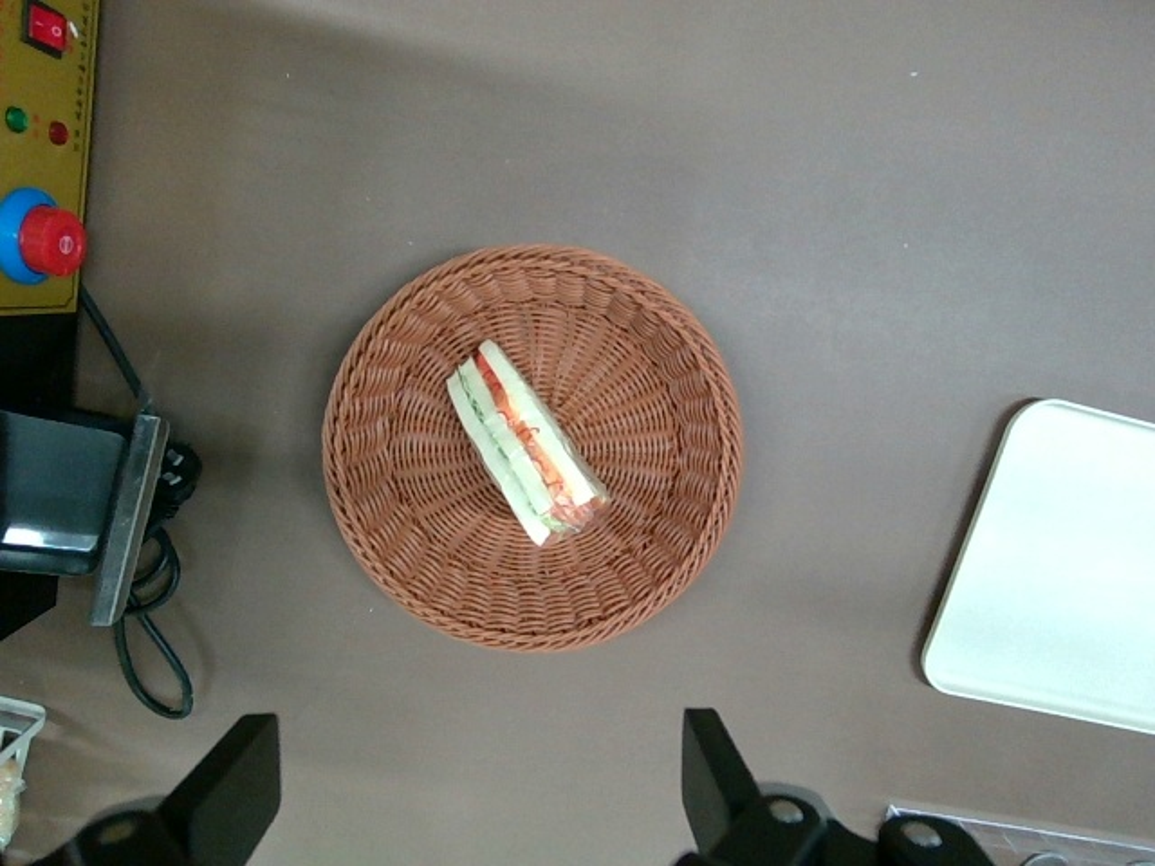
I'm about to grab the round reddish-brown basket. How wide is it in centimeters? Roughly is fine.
29
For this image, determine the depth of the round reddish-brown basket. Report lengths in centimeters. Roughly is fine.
52
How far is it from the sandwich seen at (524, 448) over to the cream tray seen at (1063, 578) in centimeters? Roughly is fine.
49
